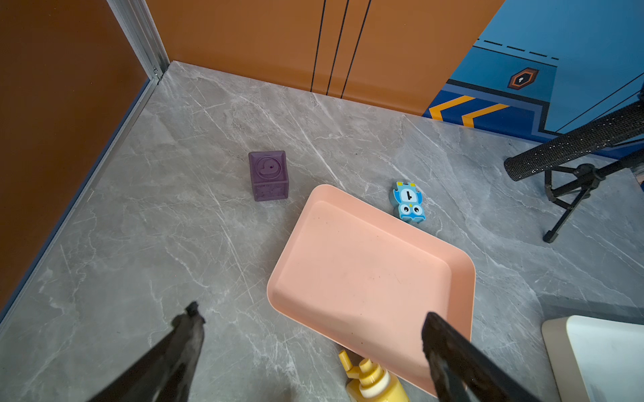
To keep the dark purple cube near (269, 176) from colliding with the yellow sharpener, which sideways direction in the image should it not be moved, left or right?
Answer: right
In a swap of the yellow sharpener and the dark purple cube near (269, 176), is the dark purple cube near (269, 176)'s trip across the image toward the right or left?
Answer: right
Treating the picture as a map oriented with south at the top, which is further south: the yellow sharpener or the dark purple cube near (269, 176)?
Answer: the dark purple cube
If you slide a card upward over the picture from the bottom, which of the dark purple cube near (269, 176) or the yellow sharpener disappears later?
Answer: the dark purple cube
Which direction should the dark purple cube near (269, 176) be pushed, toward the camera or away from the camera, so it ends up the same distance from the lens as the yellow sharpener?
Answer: toward the camera
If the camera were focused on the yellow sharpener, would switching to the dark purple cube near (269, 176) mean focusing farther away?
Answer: yes
